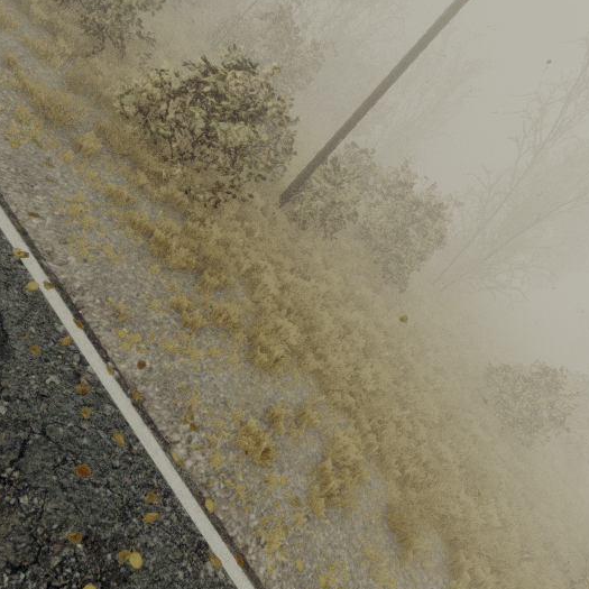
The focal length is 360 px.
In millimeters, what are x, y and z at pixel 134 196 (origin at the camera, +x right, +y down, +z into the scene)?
(-2920, -1782, 6563)

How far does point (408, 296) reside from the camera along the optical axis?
1432 cm

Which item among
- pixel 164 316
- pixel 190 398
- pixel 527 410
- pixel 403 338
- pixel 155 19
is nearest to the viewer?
pixel 190 398

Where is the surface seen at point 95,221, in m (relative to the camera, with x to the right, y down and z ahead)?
(-3.25, -1.20, 5.92)

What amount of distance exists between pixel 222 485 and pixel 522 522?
8.39 m

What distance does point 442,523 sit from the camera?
23.9 ft

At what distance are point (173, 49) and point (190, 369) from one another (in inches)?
520

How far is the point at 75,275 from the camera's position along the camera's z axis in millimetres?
5018

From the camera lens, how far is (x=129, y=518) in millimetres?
3561

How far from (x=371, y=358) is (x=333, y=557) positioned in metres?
4.85

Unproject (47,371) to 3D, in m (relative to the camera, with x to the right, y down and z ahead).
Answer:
(-2.64, 0.83, 3.88)

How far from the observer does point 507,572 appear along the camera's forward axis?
285 inches

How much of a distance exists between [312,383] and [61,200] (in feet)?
17.8

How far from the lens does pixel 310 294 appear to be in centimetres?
824

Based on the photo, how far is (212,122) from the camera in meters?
7.08

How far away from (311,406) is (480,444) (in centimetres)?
641

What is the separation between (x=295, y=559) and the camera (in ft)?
15.2

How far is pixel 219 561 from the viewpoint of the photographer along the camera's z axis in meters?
3.88

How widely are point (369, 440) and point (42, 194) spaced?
7.05m

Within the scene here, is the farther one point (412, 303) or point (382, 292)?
point (412, 303)

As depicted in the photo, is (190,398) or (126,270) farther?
(126,270)

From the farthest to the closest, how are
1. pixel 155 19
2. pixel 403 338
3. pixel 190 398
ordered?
1. pixel 155 19
2. pixel 403 338
3. pixel 190 398

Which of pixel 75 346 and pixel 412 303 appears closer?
pixel 75 346
